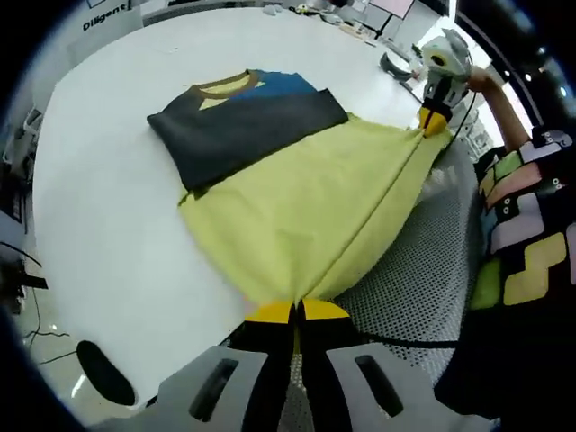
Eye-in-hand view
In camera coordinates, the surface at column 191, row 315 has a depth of 161 millimetres.
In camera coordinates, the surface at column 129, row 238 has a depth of 160 millimetres.
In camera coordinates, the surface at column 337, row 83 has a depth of 387 millimetres.
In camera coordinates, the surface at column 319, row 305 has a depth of 96 millimetres.
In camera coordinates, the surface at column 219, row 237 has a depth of 182 millimetres.
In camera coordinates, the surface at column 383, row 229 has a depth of 159 millimetres.
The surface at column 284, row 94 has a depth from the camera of 302 millimetres.
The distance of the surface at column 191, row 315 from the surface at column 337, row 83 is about 540 millimetres.
